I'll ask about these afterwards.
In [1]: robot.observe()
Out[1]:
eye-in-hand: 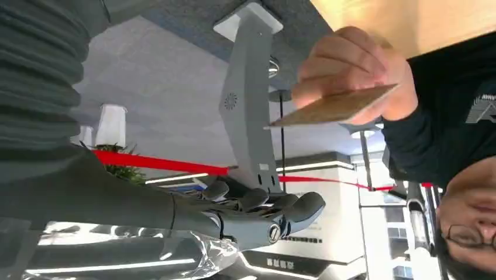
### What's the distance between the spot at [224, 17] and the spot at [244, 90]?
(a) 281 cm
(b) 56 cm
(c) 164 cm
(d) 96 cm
b

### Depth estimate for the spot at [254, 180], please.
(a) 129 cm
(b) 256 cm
a

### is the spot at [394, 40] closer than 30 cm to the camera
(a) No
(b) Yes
a

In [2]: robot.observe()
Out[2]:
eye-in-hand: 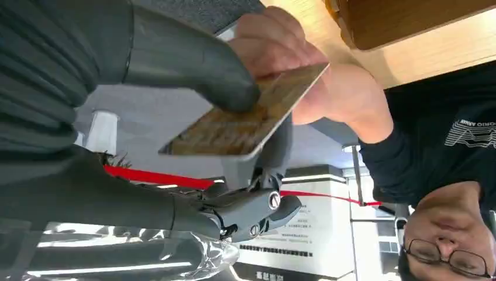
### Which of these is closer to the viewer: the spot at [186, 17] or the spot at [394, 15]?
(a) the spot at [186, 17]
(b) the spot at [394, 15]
b

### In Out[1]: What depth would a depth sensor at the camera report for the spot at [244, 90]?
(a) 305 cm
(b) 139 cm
b

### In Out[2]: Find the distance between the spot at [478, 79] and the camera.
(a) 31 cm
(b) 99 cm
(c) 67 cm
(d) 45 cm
c

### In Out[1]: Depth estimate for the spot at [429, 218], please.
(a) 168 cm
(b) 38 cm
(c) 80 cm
a

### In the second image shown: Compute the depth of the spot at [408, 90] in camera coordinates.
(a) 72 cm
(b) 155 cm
a

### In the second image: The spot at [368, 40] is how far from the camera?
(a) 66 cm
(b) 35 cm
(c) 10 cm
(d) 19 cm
d

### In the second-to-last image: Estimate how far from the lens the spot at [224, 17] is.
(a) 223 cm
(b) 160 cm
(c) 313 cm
b

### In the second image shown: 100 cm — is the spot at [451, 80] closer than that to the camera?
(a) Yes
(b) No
a

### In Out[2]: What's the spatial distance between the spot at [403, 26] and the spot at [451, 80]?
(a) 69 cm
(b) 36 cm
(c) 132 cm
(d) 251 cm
a

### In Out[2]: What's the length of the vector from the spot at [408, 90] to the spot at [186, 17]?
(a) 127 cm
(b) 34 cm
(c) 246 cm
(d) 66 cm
a

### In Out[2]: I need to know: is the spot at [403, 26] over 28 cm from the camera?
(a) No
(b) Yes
a

